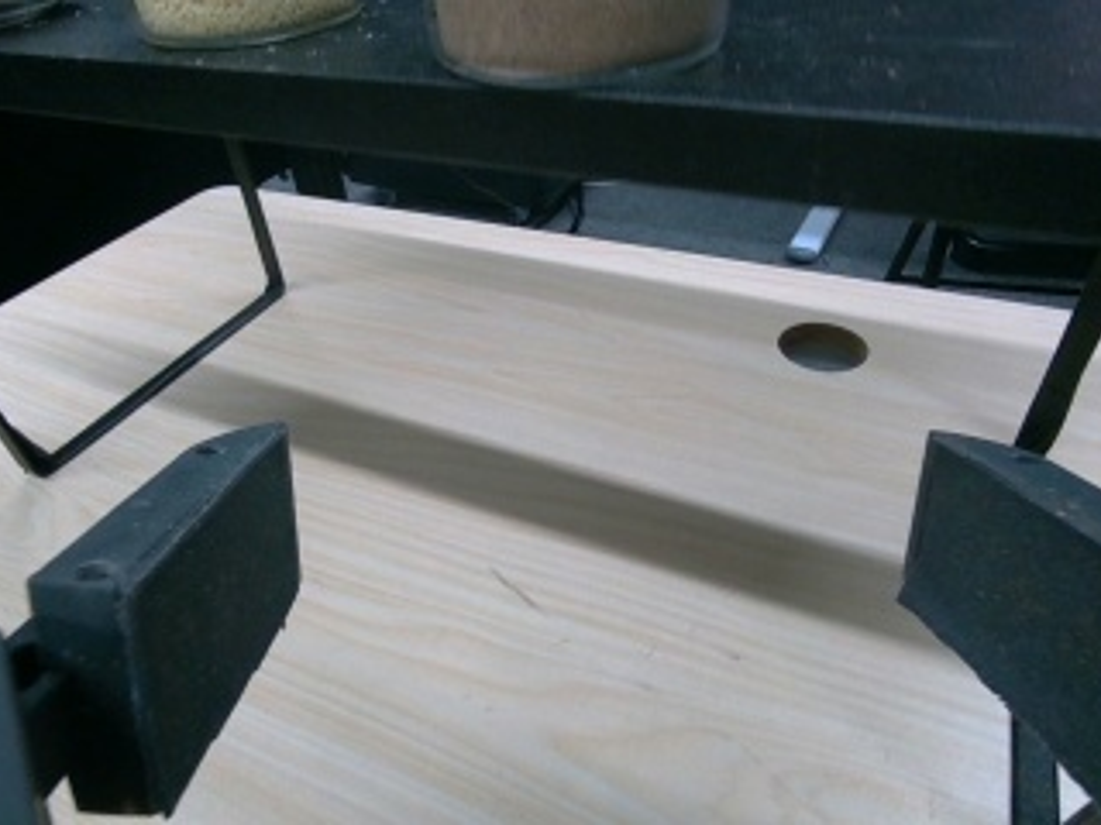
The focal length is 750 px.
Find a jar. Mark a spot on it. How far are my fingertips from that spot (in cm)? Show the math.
Where the fingertips would meet: pixel (591, 455), depth: about 11.2 cm
Jar: pixel (504, 42), depth: about 13.1 cm
Ahead = object depth - fingertip depth = 13.1 - 11.2 = 1.9 cm
Right of the fingertips: about -1.4 cm
Down from the fingertips: about -7.1 cm
Distance = sqrt(ahead^2 + right^2 + down^2) = sqrt(1.9^2 + (-1.4)^2 + (-7.1)^2) = 7.5 cm
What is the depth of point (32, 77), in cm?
19.3
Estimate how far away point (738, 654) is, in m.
0.286
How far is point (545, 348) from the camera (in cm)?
44.8
